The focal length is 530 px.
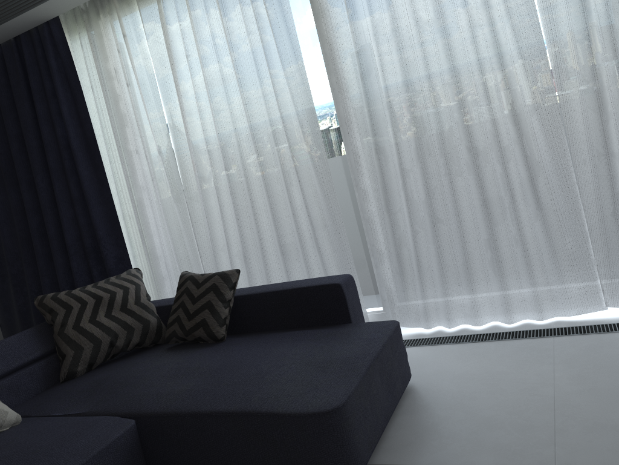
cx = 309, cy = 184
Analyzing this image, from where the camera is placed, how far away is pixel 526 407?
2.03 meters

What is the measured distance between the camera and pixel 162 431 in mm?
2051

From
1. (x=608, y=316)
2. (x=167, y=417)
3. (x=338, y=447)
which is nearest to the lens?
(x=338, y=447)

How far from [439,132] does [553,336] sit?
1163 mm

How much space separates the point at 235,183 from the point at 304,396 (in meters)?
1.85

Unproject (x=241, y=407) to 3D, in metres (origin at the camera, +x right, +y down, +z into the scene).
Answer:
(-0.24, 0.80, 1.91)

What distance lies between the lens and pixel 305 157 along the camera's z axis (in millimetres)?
3328

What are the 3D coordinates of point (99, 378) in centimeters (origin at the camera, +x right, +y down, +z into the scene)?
(-100, 92, 255)

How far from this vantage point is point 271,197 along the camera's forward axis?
11.1 ft

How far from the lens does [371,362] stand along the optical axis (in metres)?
2.06

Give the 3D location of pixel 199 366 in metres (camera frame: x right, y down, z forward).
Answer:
(-0.49, 0.80, 2.37)

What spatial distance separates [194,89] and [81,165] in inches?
44.4

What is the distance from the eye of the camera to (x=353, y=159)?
3.25 metres

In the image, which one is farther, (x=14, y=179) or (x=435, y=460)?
(x=14, y=179)

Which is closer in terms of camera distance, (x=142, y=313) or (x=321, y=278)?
(x=321, y=278)

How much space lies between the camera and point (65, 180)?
4.07 m

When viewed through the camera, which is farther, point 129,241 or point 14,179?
point 14,179

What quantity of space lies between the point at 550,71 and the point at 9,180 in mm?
4010

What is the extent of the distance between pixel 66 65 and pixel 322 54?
1.97m

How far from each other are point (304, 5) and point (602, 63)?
5.54 feet

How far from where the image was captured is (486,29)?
2.75m

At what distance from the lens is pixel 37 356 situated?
2.70m

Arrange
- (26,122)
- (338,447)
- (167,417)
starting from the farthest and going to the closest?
1. (26,122)
2. (167,417)
3. (338,447)
